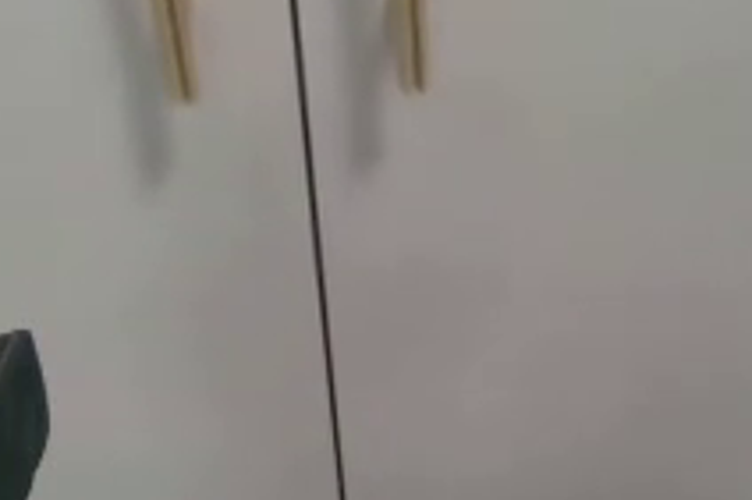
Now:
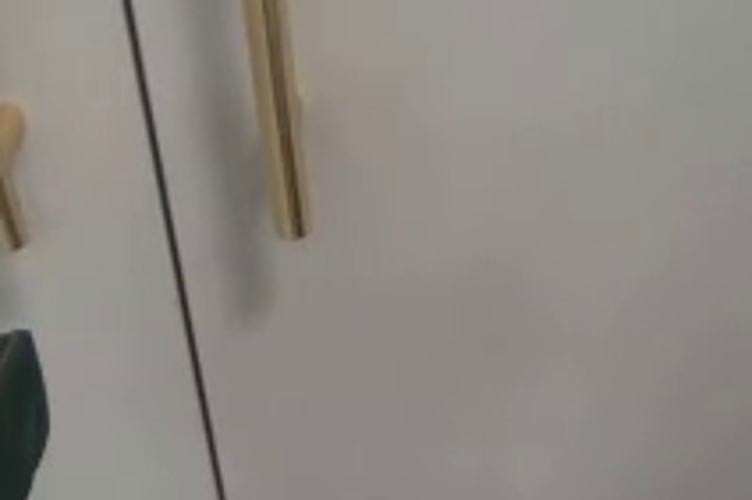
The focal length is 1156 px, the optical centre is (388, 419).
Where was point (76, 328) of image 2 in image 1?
[221, 177]
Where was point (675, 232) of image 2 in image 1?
[716, 90]
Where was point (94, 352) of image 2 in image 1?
[233, 200]
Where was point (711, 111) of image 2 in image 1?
out of view
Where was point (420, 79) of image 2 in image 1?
out of view
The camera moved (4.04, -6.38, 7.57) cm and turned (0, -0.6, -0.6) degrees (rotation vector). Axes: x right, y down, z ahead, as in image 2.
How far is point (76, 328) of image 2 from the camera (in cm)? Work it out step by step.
Same point in image 1: (221, 177)
Lens distortion: small
Without the rotation = (221, 177) rotated by (0, 0.6, 0.6) degrees = (236, 176)
Shift in x = 236 - 76 = 160 px
Pixels from centre = 236 - 388 = -152 px
Depth = (focal length * move right - pixels from centre * move ahead) / shift = (1156 * 4.04 - (-152) * 7.57) / 160 = (4670.24 - (-1150.64)) / 160 = 5820.88 / 160 = 36.4 cm
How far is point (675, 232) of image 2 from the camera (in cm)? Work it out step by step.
Same point in image 1: (716, 90)
Lens distortion: small
Without the rotation = (716, 90) rotated by (0, 0.6, 0.6) degrees = (733, 93)
Shift in y = 93 - 232 = -139 px
Pixels from centre = 93 - 419 = -326 px
Depth = (focal length * move down - pixels from centre * move ahead) / shift = (1156 * (-6.38) - (-326) * 7.57) / (-139) = (-7375.28 - (-2467.82)) / (-139) = -4907.46 / (-139) = 35.3 cm
